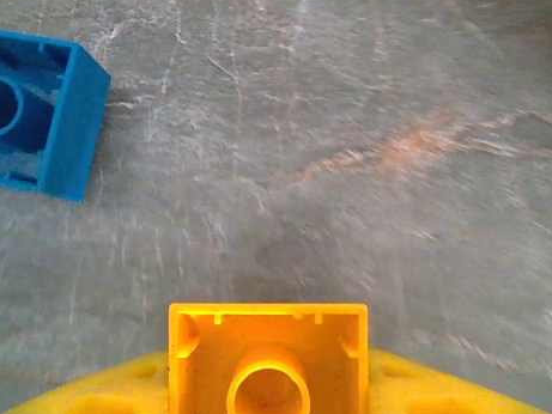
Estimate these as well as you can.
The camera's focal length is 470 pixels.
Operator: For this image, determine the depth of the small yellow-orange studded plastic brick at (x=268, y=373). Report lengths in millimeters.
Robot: 82
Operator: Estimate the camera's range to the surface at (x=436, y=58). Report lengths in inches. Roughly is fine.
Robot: 5
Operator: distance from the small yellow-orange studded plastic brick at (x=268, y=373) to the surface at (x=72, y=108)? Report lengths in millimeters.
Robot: 66
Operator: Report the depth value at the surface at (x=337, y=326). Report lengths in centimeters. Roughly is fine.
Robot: 8
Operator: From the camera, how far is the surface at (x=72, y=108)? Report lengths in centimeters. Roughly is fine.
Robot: 10
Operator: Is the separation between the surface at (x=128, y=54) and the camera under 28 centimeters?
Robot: yes
